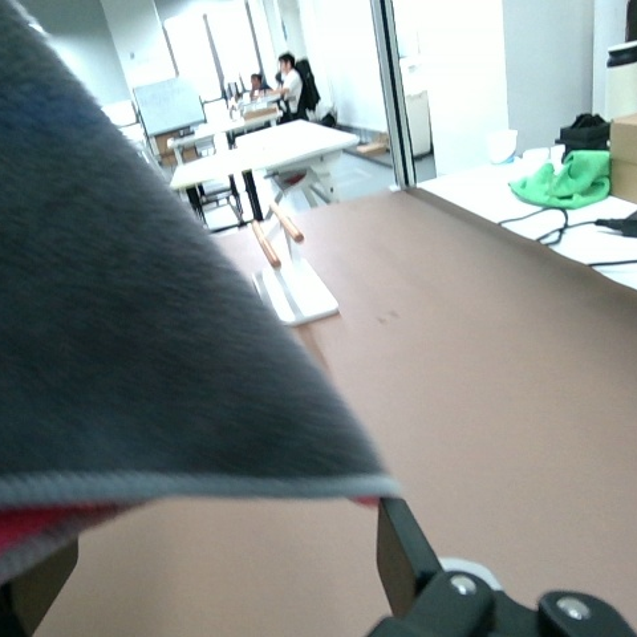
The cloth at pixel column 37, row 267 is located 9.6cm from the end effector's fingertips.
